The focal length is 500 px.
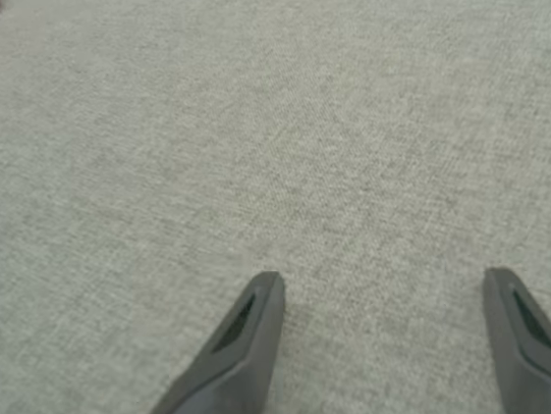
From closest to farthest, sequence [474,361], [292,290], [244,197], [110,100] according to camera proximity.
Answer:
[474,361] → [292,290] → [244,197] → [110,100]

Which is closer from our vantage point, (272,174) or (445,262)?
(445,262)

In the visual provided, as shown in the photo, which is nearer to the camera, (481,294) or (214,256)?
(481,294)

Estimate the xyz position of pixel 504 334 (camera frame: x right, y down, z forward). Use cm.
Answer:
(4.0, 2.2, 8.2)

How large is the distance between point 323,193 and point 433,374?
5.8 cm

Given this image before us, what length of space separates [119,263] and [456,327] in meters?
0.088

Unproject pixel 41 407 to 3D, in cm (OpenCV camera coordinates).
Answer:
(-5.0, 4.4, 11.5)

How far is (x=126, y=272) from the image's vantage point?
0.442ft

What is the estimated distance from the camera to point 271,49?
0.659 ft

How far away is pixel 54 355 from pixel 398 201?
0.089 m

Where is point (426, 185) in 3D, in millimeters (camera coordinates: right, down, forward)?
(38, -6, 123)

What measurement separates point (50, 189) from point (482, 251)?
0.136 metres

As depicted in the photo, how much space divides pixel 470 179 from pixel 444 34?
0.252 ft

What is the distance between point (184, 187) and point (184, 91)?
0.056 meters

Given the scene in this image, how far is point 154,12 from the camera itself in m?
0.269

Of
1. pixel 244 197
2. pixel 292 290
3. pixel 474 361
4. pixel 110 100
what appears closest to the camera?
pixel 474 361

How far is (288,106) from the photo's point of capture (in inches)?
6.58

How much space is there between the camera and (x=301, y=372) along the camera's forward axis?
99 millimetres

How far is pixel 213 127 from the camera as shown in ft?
0.560

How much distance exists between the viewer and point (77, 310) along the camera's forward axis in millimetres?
131

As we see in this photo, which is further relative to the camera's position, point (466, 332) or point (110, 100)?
point (110, 100)

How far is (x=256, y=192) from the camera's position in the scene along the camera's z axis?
0.463 feet

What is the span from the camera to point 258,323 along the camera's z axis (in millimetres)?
92
